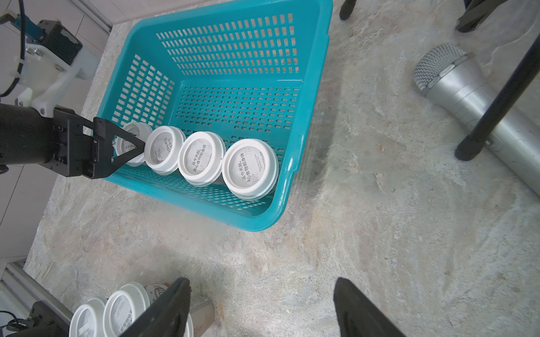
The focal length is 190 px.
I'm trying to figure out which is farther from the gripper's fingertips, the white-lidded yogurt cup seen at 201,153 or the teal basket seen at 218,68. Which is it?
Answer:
The teal basket.
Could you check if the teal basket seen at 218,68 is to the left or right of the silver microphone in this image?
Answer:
Left.
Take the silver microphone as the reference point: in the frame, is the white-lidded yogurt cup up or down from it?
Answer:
Down.
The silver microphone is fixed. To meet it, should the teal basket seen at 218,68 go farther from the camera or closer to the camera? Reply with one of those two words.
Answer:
Closer.
